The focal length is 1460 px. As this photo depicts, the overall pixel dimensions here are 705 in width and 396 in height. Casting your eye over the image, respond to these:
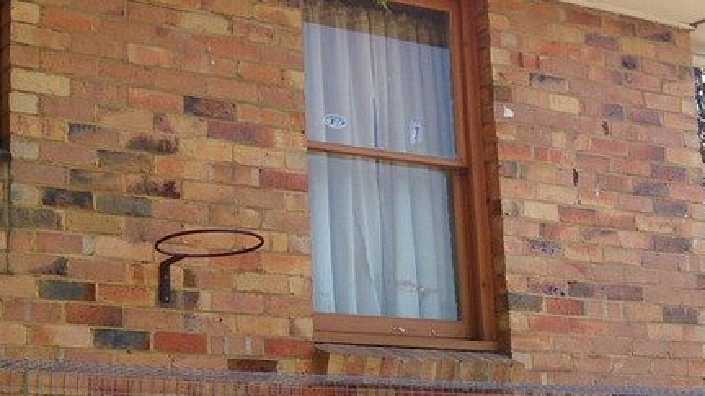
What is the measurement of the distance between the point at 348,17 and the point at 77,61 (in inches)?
61.1

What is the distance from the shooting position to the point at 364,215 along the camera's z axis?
650cm

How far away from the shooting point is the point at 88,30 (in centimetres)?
564

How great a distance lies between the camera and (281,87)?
6.14m

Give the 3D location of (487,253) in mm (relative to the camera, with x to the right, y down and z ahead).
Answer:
(605, 252, 6657)

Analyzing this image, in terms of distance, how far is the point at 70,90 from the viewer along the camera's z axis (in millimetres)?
5524

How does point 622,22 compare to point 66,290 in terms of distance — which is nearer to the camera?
point 66,290

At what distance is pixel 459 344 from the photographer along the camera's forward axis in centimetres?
646

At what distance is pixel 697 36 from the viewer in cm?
771

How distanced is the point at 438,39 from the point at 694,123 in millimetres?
1412

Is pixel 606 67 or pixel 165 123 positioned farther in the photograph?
pixel 606 67

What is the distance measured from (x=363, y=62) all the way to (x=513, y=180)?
86cm

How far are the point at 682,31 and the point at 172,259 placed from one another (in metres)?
3.30

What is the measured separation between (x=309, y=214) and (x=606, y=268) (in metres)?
1.56

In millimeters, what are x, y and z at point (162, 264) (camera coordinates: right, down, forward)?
(-724, 254, 5533)

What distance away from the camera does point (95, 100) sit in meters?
5.58

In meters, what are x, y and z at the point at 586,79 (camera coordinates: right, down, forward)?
(1.11, -0.56, 7.09)

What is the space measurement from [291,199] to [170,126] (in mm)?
613

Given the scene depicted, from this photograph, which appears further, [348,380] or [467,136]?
[467,136]

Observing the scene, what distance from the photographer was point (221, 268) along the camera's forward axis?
18.8 feet

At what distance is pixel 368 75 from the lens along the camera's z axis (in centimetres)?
667
